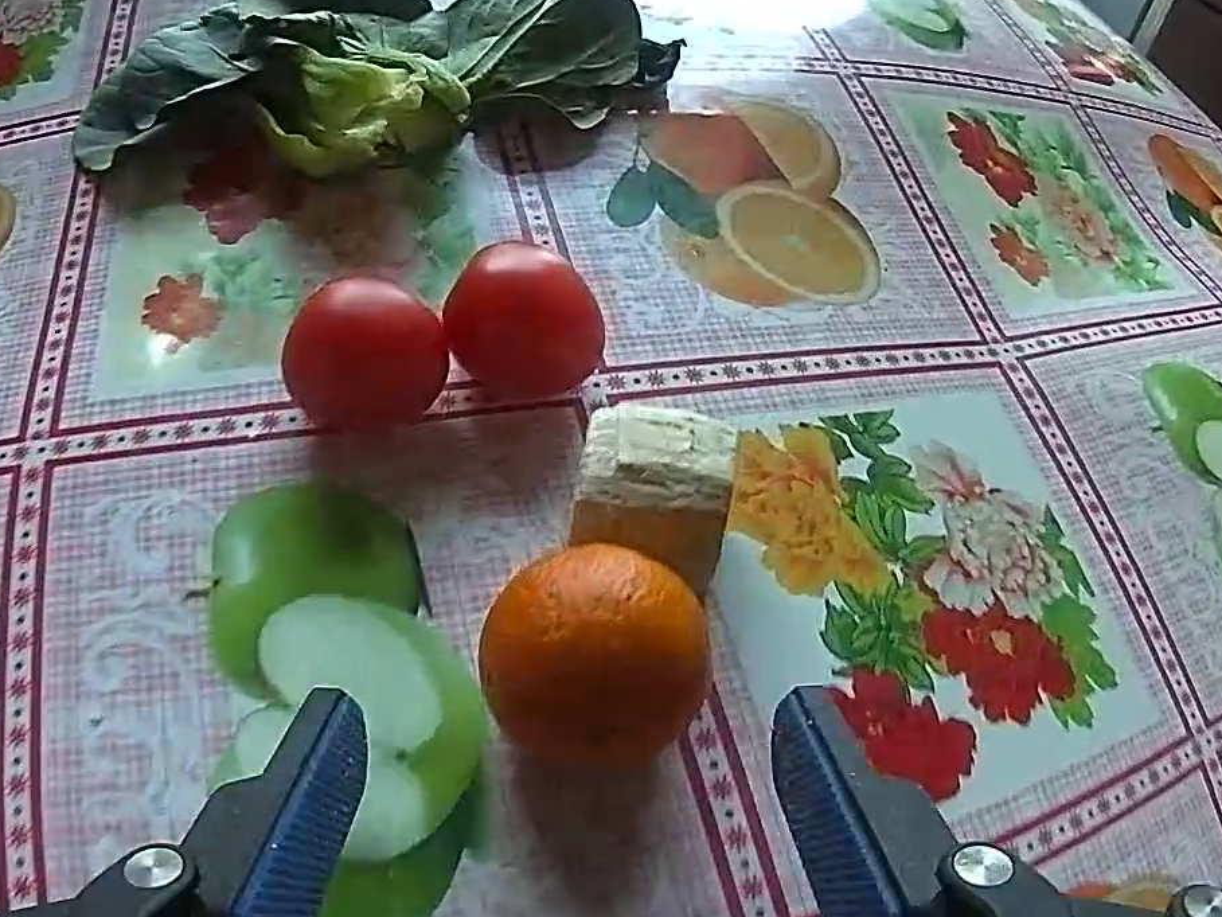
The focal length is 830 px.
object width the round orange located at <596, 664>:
3.4 cm
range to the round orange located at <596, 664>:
11.5 cm
